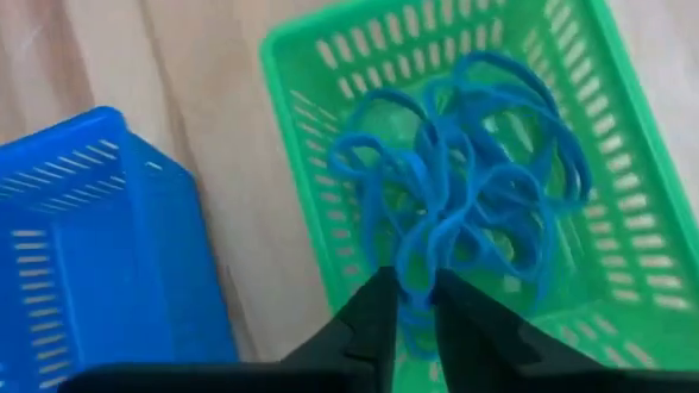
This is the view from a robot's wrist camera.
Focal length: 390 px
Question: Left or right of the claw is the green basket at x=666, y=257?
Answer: My answer: right.

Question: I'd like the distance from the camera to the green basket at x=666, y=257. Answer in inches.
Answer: The green basket at x=666, y=257 sits about 4.9 inches away.

